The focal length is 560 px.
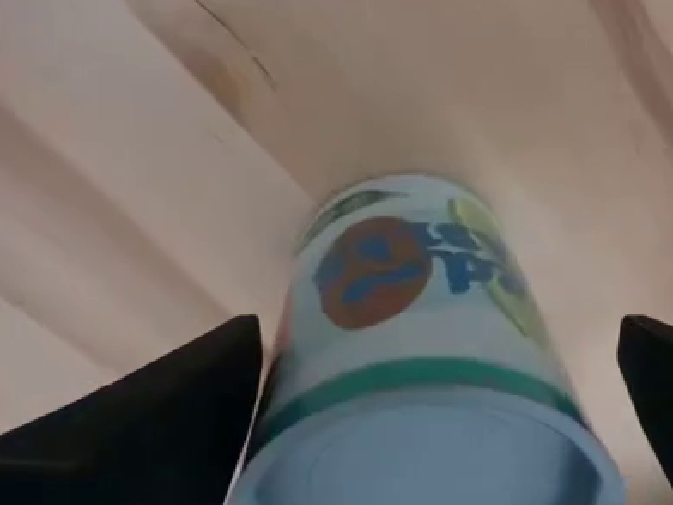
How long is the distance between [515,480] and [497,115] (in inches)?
3.50

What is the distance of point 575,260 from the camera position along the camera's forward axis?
0.16 metres

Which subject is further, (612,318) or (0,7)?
(612,318)

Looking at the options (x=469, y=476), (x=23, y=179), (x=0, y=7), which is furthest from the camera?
(x=23, y=179)

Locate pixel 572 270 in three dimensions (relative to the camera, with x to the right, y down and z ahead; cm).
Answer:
(7.0, 0.5, 15.8)

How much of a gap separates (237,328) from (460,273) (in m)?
0.04

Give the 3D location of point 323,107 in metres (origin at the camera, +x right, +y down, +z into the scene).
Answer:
(-0.003, -0.037, 0.141)

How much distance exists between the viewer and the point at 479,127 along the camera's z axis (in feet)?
0.46

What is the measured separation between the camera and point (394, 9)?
12.8 centimetres

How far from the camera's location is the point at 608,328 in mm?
167

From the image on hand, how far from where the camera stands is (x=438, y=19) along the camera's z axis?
128 mm

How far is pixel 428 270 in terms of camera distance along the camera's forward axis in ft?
0.32

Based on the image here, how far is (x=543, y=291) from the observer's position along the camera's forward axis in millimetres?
162

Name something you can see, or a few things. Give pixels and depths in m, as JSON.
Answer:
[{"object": "can", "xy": [409, 392], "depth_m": 0.074}]

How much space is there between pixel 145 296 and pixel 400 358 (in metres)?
0.11

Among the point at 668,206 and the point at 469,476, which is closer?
the point at 469,476

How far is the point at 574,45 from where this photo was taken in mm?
128

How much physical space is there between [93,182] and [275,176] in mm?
49
